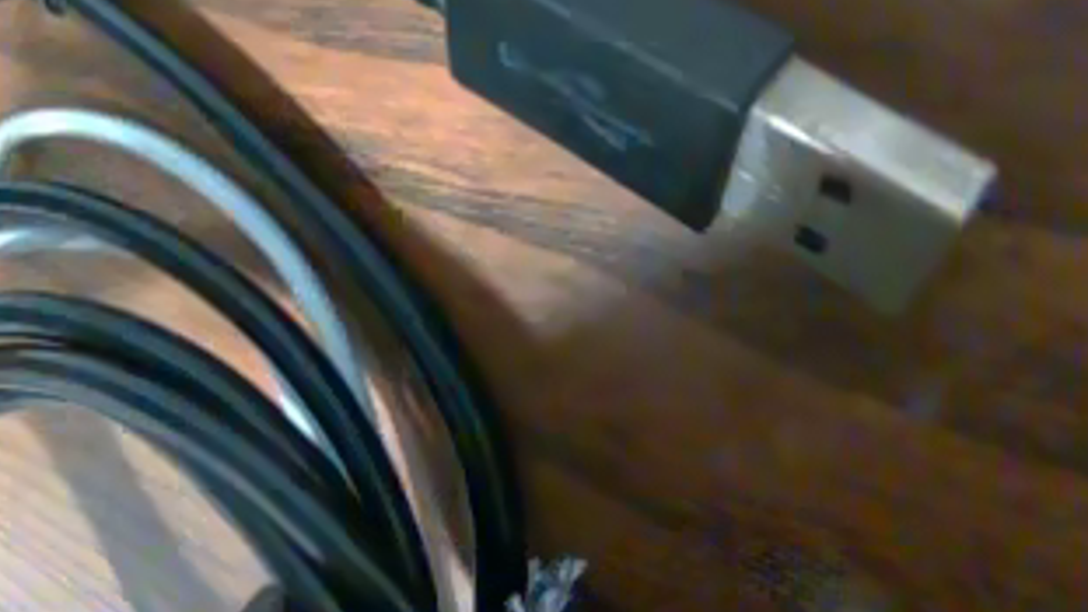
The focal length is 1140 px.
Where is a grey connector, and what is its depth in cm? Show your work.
Pixel: (848, 180)
Endpoints: (744, 130), (949, 243)
Size in pixels = sqrt((949 - 744)^2 + (243 - 130)^2) = 234 px
Actual size ≈ 1.3 cm
Depth = focal length * actual size / size in pixels = 1140 * 1.3 / 234 = 6.3 cm
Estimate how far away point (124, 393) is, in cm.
10.9
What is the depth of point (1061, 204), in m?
0.06
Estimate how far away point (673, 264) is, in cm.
8.1
